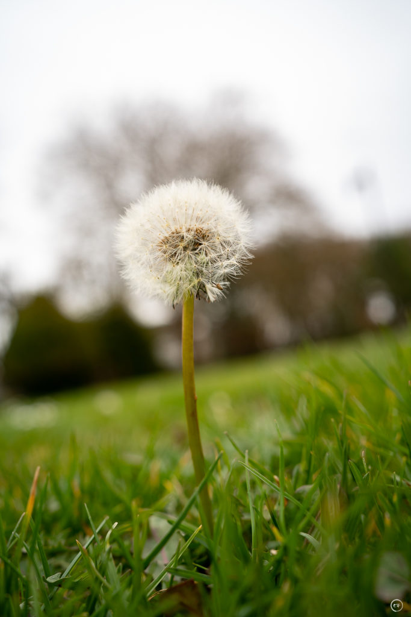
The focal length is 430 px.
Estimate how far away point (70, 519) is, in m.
0.210
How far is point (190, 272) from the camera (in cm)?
15.7
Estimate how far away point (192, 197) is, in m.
0.169
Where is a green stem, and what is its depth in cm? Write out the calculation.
Position in the image: (193, 408)
Endpoints: (183, 301), (209, 532)
Size in pixels = √((209 − 183)² + (532 − 301)²) = 232 px
True size ≈ 8.3 cm
Depth = focal length × true size ÷ size in pixels = 430 × 8.3 ÷ 232 = 15.4 cm
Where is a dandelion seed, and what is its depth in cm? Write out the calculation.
Position in the image: (185, 267)
Endpoints: (180, 181), (207, 531)
Size in pixels = √((207 − 180)² + (531 − 181)²) = 351 px
True size ≈ 13.6 cm
Depth = focal length × true size ÷ size in pixels = 430 × 13.6 ÷ 351 = 16.7 cm
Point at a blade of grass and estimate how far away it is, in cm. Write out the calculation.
Position in the image: (181, 515)
Endpoints: (144, 568), (222, 452)
Size in pixels = √((222 − 144)² + (568 − 452)²) = 140 px
True size ≈ 4.4 cm
Depth = focal length × true size ÷ size in pixels = 430 × 4.4 ÷ 140 = 13.5 cm
